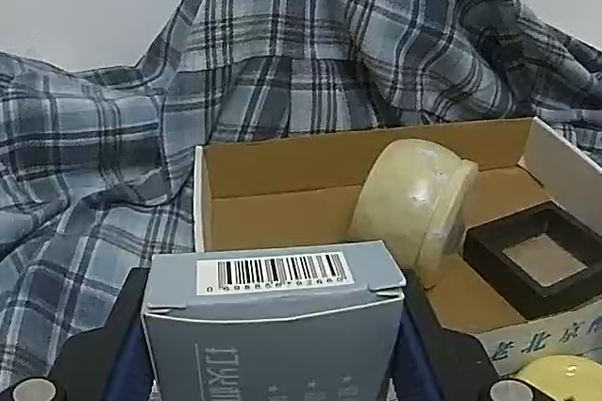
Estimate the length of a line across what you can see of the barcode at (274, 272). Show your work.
Actual span ≈ 2.8 cm
Edges: (196, 278), (347, 267)
Span in pixels = sqrt((347 - 196)^2 + (278 - 267)^2) = 151 px
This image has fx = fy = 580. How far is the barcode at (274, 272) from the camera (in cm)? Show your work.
Distance from the camera = focal length * actual span / span in pixels = 580 * 2.8 / 151 = 10.8 cm
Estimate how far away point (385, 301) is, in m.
0.098
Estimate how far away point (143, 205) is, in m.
0.351
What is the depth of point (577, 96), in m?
0.400
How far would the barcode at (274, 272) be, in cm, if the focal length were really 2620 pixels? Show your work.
Distance from the camera = focal length * actual span / span in pixels = 2620 * 2.8 / 151 = 48.6 cm
